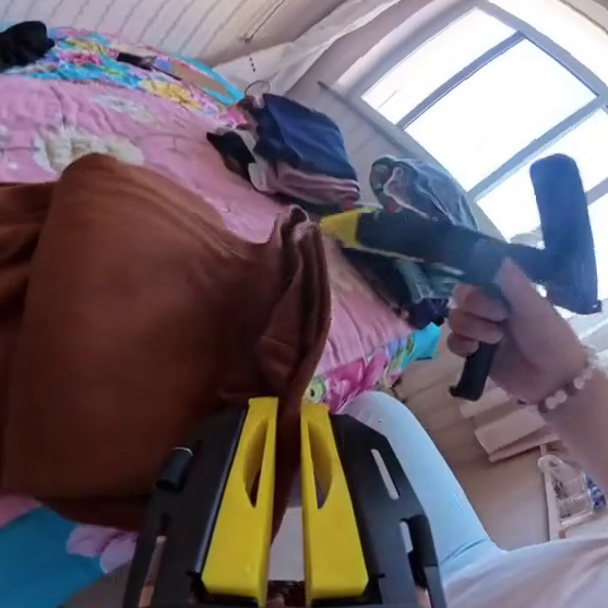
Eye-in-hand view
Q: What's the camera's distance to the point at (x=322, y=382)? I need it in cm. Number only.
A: 38.3
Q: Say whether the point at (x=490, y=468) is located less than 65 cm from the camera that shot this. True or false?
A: false
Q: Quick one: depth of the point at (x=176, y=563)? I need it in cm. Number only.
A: 4.7
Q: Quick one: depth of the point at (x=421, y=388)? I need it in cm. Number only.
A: 140.0
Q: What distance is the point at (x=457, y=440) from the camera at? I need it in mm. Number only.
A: 1288
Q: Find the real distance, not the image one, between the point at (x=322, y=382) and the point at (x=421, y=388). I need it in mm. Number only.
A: 1194
